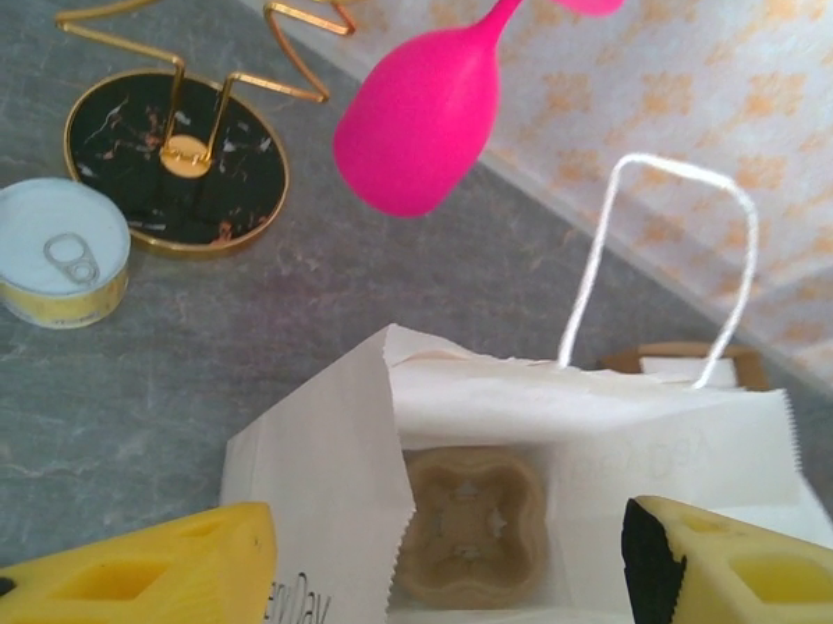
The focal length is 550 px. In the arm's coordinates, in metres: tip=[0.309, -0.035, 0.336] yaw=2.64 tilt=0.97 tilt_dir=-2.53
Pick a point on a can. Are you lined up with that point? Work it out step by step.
Can: at (55, 252)
Going straight down, the gripper lands at: (179, 541)
Offset right in the image ≈ -0.099 m
Offset up in the image ≈ 0.154 m
Image right, in the arm's axes = (cos(yaw), sin(yaw)) = (cos(2.64), sin(2.64)) = (-0.877, 0.481)
Image up, in the arm's axes = (-sin(yaw), cos(yaw)) = (-0.481, -0.877)
Move = offset right * image right + offset up * image up = -0.099 * (-0.877, 0.481) + 0.154 * (-0.481, -0.877) = (0.013, -0.183) m
Target = tip + move = (0.309, -0.035) + (0.013, -0.183) = (0.322, -0.218) m
Length of the move = sqrt(0.013^2 + (-0.183)^2) = 0.183 m
Lined up (within 0.02 m)? 0.183 >= 0.02, so no
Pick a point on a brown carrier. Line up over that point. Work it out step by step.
Brown carrier: at (471, 525)
Going straight down, the gripper lands at: (179, 541)
Offset right in the image ≈ 0.196 m
Offset up in the image ≈ 0.011 m
Image right, in the arm's axes = (cos(yaw), sin(yaw)) = (cos(2.64), sin(2.64)) = (-0.877, 0.481)
Image up, in the arm's axes = (-sin(yaw), cos(yaw)) = (-0.481, -0.877)
Move = offset right * image right + offset up * image up = 0.196 * (-0.877, 0.481) + 0.011 * (-0.481, -0.877) = (-0.177, 0.085) m
Target = tip + move = (0.309, -0.035) + (-0.177, 0.085) = (0.132, 0.050) m
Length of the move = sqrt((-0.177)^2 + 0.085^2) = 0.196 m
Lined up before moving (within 0.02 m)? 0.196 >= 0.02, so no
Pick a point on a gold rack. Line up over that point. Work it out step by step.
Gold rack: at (174, 155)
Going straight down, the gripper lands at: (179, 541)
Offset right in the image ≈ -0.050 m
Offset up in the image ≈ 0.269 m
Image right, in the arm's axes = (cos(yaw), sin(yaw)) = (cos(2.64), sin(2.64)) = (-0.877, 0.481)
Image up, in the arm's axes = (-sin(yaw), cos(yaw)) = (-0.481, -0.877)
Move = offset right * image right + offset up * image up = -0.050 * (-0.877, 0.481) + 0.269 * (-0.481, -0.877) = (-0.086, -0.260) m
Target = tip + move = (0.309, -0.035) + (-0.086, -0.260) = (0.223, -0.295) m
Length of the move = sqrt((-0.086)^2 + (-0.260)^2) = 0.274 m
Lined up before moving (within 0.02 m)? 0.274 >= 0.02, so no
